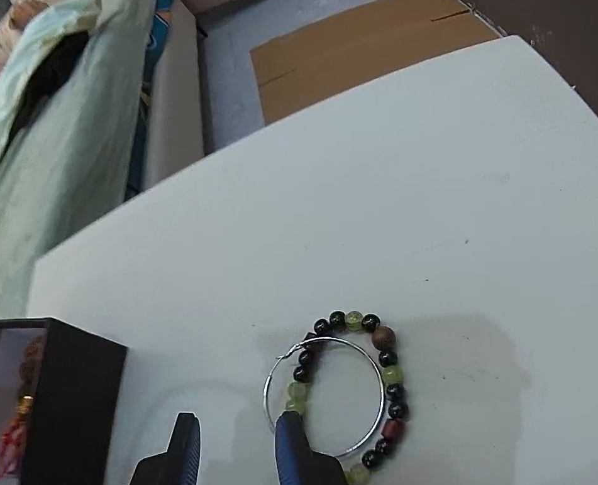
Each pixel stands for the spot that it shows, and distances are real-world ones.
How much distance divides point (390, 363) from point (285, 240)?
84 mm

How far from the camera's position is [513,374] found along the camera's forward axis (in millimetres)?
126

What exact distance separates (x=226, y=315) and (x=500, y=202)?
5.73 inches

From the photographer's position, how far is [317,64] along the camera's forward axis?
39.72 inches

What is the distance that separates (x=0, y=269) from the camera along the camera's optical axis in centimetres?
35.5

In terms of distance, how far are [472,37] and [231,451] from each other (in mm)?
1055

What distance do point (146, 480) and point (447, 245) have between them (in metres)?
0.145

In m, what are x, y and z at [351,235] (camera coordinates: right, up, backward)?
(0.025, 0.004, -0.185)

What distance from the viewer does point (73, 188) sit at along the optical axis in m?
0.412

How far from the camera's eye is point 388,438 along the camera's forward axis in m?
0.132

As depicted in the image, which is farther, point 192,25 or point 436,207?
point 192,25

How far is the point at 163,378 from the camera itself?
0.190 metres

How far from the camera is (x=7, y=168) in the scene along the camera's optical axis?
20.54 inches

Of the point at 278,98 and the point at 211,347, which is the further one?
the point at 278,98

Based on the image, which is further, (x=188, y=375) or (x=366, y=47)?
(x=366, y=47)

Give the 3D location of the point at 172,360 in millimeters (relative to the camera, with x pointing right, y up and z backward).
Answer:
(-68, -63, -193)

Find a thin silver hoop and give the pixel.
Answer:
(332,339)

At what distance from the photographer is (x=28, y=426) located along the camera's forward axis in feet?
0.451
